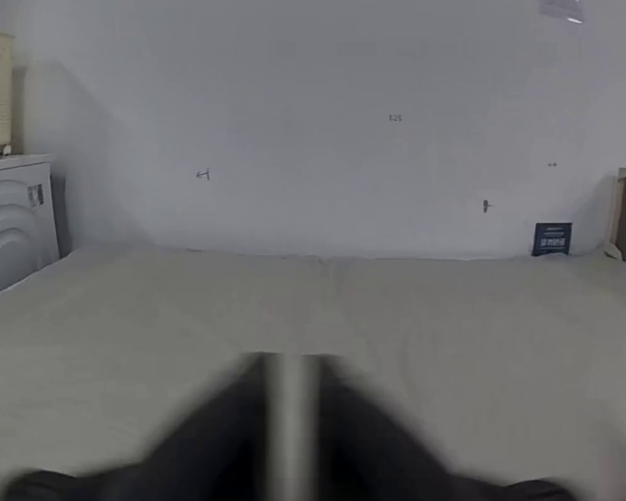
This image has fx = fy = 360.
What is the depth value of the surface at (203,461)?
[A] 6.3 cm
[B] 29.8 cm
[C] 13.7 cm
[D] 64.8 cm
A
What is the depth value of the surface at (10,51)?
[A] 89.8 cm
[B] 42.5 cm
A
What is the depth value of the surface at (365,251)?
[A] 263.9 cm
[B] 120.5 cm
B
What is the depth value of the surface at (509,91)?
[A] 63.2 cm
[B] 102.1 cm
B
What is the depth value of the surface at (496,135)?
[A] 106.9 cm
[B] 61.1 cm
A
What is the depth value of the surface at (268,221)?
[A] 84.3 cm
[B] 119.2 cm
B
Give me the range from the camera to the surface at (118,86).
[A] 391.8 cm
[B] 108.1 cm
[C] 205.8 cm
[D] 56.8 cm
B
